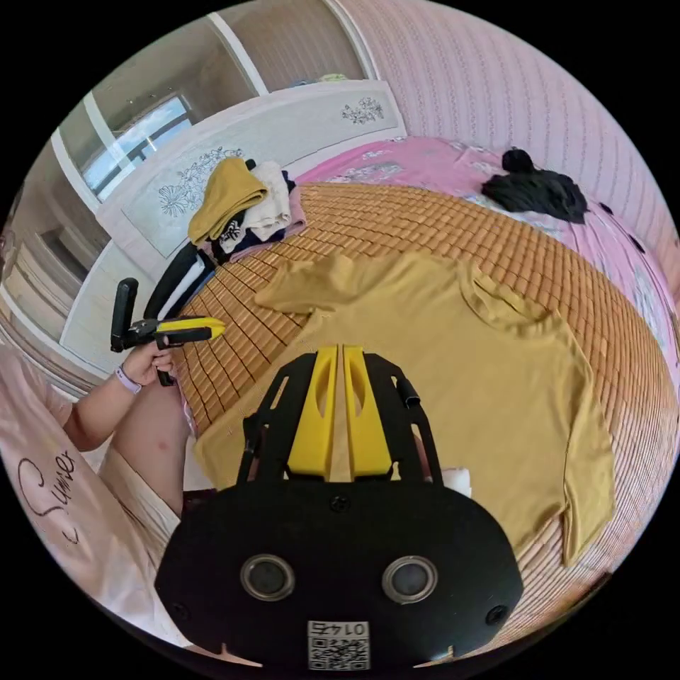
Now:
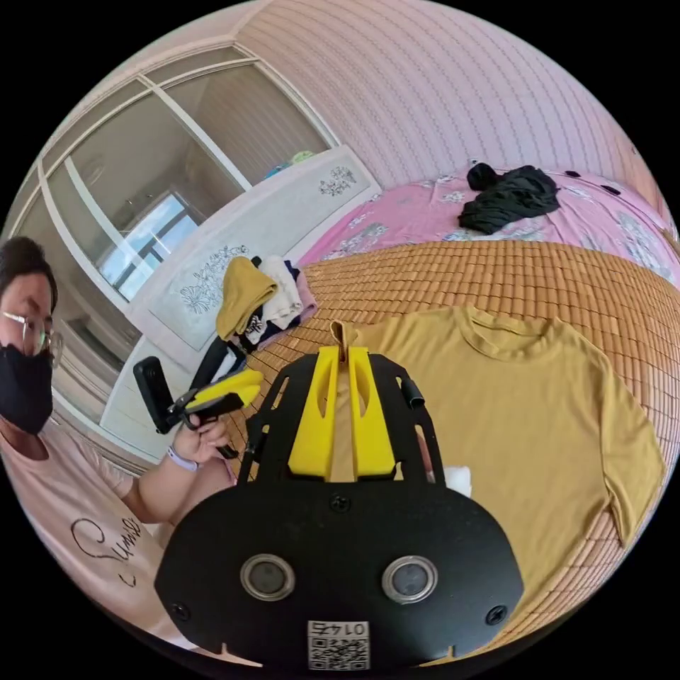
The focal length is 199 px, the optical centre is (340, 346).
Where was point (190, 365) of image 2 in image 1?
[154, 272]
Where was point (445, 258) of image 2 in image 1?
[459, 214]
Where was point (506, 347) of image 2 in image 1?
[502, 317]
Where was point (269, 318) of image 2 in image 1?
[249, 225]
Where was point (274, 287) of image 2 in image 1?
[263, 192]
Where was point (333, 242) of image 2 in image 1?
[340, 167]
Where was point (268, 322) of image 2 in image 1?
[247, 230]
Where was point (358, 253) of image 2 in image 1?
[366, 183]
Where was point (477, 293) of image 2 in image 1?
[484, 257]
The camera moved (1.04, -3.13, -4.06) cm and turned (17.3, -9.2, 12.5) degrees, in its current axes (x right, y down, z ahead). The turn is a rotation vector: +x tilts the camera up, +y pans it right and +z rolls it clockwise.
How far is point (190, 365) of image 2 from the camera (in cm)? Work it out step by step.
Same point in image 1: (154, 272)
Lens distortion: too large to triangulate
Depth ≈ 80.8 cm
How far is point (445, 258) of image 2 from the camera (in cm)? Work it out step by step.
Same point in image 1: (459, 214)
Lens distortion: too large to triangulate
Depth ≈ 45.0 cm
